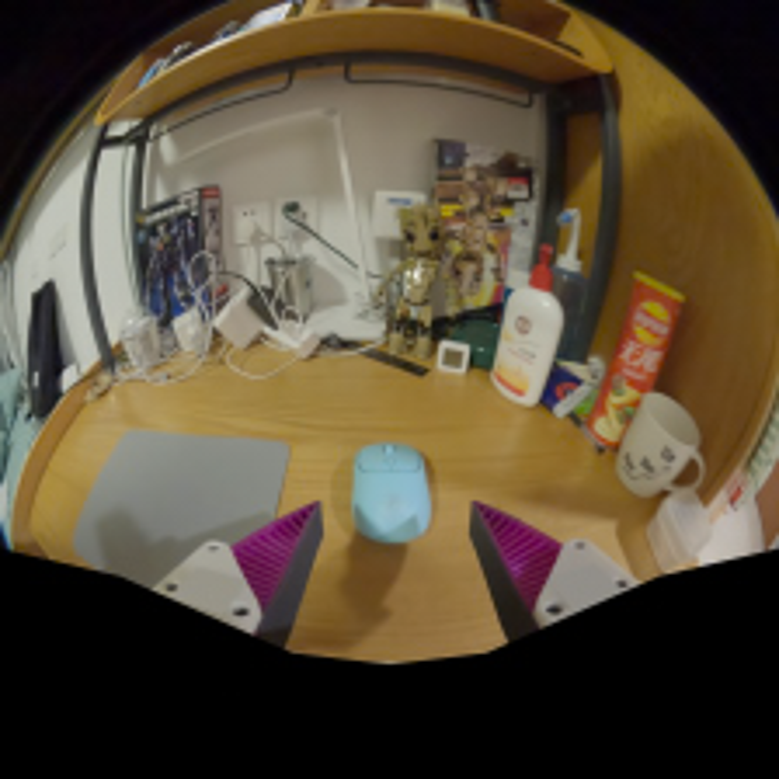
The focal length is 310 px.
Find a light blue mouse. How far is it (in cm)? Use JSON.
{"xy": [391, 499], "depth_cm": 22.7}
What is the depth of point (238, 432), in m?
0.320
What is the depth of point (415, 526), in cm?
21.9
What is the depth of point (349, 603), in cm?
17.8
